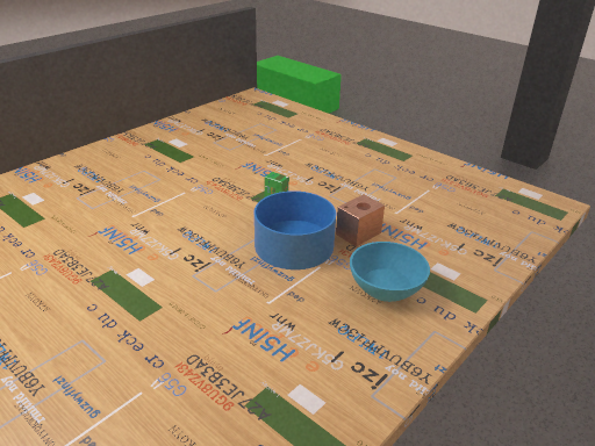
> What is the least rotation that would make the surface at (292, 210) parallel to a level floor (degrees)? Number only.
90
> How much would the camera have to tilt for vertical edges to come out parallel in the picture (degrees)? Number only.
33
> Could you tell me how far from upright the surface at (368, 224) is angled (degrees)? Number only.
0
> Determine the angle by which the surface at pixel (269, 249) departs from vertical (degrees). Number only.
0
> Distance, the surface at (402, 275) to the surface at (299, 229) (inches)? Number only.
8
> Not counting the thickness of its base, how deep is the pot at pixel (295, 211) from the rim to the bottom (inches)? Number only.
2
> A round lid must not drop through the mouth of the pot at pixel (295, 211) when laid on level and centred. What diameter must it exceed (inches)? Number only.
5
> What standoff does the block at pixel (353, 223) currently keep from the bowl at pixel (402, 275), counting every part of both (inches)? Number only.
2
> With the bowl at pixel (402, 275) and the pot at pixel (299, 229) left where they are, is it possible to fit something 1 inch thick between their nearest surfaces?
yes
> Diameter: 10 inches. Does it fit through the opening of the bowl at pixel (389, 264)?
no
